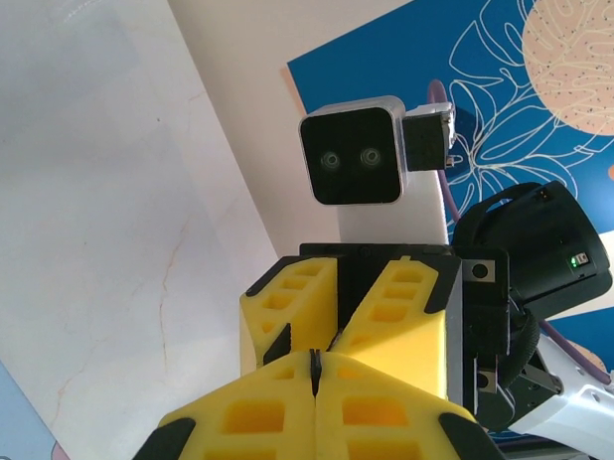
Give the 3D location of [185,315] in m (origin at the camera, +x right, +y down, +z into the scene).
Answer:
(-0.129, 0.090, 0.415)

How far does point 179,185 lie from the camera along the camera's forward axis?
47.5 centimetres

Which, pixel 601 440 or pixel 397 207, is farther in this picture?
pixel 601 440

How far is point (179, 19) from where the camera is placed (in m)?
0.64

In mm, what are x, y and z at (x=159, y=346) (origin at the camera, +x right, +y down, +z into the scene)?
(-139, 110, 369)

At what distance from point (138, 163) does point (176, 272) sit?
125mm

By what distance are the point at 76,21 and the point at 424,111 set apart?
40.6 cm

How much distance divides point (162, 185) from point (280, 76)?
298 mm

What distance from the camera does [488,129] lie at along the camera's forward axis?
0.58 meters

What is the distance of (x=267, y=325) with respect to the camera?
4.78 inches

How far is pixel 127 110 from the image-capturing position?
42.9 cm

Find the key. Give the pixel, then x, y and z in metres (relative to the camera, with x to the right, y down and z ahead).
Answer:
[315, 364], at (0.002, 0.028, 0.083)

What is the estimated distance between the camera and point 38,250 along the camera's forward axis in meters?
0.29

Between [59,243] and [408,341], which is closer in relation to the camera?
[408,341]

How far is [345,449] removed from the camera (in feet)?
0.18

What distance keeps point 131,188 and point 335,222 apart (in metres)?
0.36

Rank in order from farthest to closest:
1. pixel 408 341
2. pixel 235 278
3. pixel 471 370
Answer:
pixel 235 278, pixel 471 370, pixel 408 341

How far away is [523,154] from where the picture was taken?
574mm
